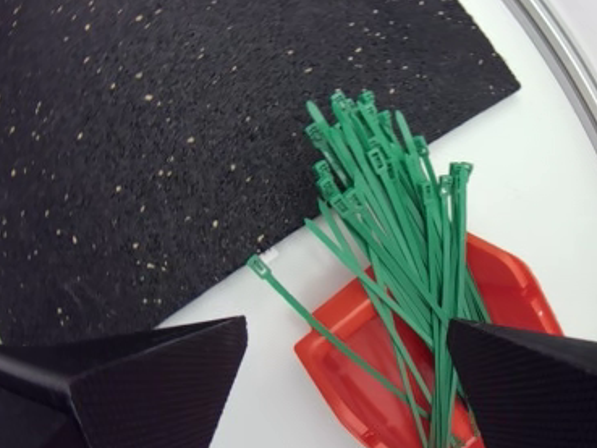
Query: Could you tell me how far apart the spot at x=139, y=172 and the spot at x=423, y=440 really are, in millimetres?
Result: 340 mm
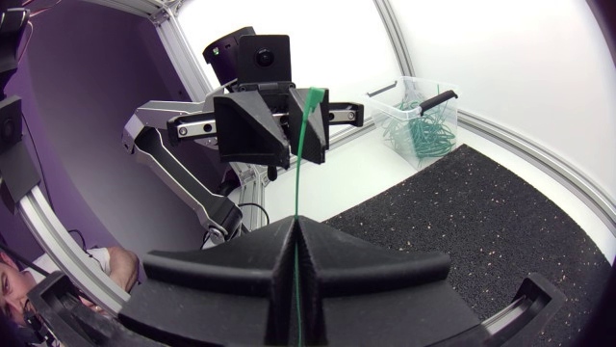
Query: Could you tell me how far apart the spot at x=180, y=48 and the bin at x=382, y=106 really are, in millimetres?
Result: 656 mm
